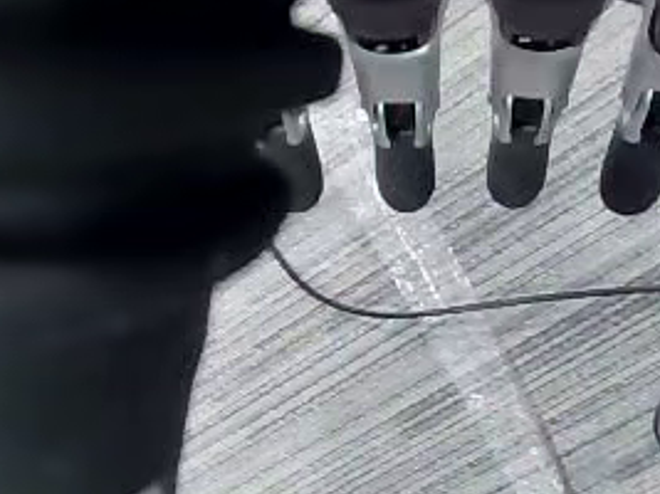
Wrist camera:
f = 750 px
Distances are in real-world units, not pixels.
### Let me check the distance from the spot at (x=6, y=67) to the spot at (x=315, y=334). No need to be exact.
591 millimetres

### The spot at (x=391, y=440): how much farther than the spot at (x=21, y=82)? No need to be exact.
546 millimetres

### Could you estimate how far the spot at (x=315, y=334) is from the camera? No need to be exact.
634 millimetres

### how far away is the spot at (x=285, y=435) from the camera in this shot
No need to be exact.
626 millimetres

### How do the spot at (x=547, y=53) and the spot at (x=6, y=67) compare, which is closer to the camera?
the spot at (x=6, y=67)

